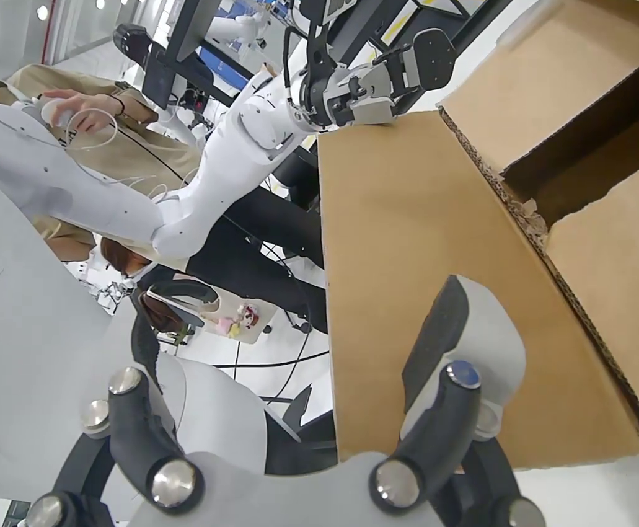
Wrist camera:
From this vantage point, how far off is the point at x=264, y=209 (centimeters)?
81.3 cm.

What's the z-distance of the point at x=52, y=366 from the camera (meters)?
0.253 m.

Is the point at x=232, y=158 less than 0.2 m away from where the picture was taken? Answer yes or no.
No.

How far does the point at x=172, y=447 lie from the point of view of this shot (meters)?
0.064 m.

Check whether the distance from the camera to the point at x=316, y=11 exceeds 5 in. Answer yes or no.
Yes.

